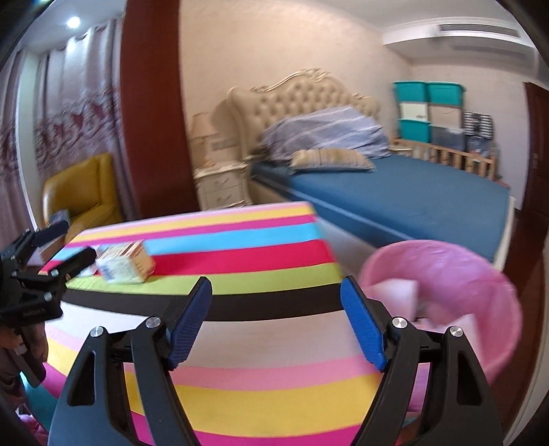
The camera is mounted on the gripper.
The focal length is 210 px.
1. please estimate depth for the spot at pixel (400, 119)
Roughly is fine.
266 centimetres
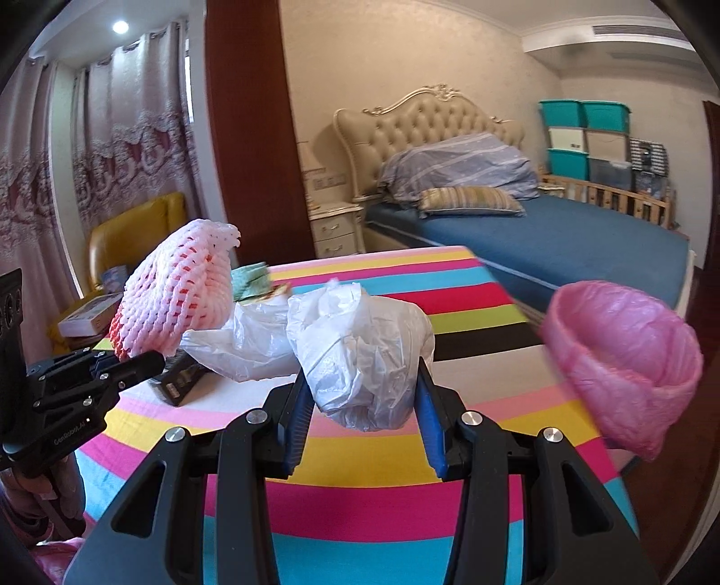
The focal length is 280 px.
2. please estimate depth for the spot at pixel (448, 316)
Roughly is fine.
34 centimetres
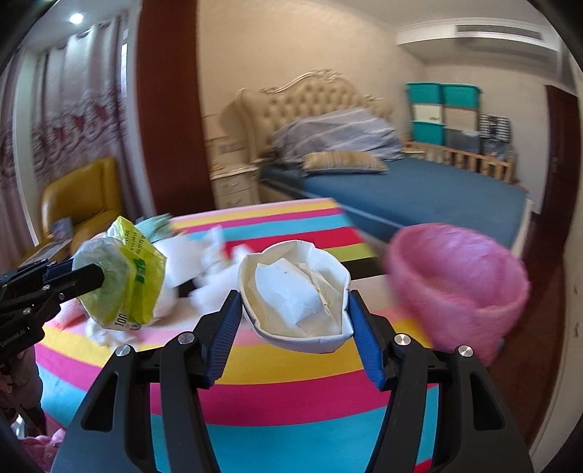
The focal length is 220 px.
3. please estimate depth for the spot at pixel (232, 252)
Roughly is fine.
38 centimetres
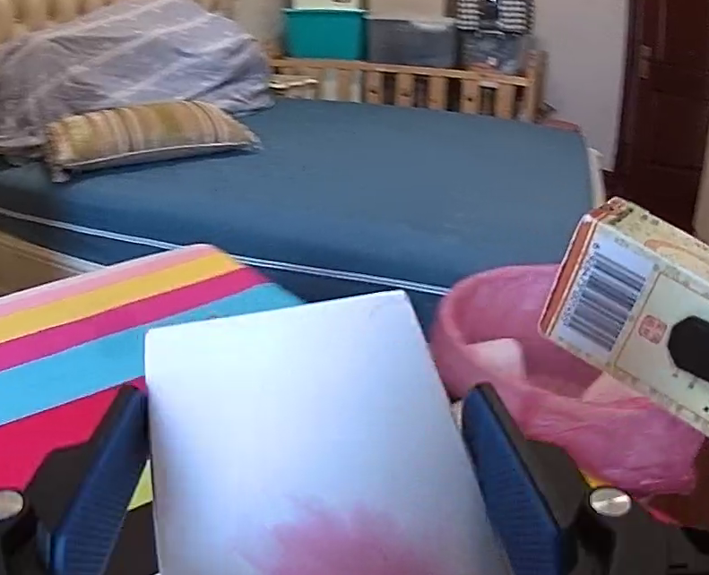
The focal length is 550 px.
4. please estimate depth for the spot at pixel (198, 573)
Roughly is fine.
9 centimetres
